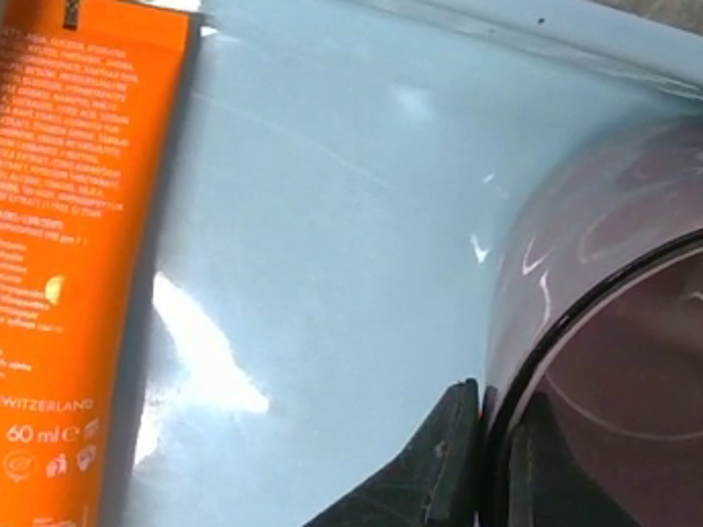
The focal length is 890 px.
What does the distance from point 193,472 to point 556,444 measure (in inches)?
5.26

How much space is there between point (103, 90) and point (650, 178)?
0.109 meters

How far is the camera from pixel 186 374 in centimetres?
21.7

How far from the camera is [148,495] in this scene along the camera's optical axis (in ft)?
0.746

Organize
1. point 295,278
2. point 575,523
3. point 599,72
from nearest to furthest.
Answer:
point 575,523 → point 599,72 → point 295,278

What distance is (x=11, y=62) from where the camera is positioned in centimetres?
19.1

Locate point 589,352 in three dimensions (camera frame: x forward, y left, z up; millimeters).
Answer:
(193, -53, -20)

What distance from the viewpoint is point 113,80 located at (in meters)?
0.188

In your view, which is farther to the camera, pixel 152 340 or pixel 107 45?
pixel 152 340

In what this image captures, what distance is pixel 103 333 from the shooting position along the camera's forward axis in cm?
19.7

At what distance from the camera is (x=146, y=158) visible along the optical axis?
0.628 feet

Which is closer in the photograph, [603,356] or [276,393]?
[603,356]

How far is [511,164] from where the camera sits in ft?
0.647

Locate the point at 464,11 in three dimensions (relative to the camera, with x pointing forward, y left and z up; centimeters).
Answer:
(11.2, -1.4, 3.2)

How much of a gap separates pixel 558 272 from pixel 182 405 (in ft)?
0.387

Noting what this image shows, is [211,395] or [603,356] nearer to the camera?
[603,356]

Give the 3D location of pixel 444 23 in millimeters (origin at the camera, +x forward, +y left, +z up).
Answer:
(186, -20, 50)

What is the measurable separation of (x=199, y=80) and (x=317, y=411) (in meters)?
0.080

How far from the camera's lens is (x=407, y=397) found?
215mm

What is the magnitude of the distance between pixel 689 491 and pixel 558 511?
0.330 feet

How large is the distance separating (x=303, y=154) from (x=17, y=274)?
0.202 feet

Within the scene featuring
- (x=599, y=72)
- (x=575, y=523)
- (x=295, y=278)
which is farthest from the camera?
(x=295, y=278)

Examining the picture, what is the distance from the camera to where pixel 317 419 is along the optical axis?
21.9 centimetres
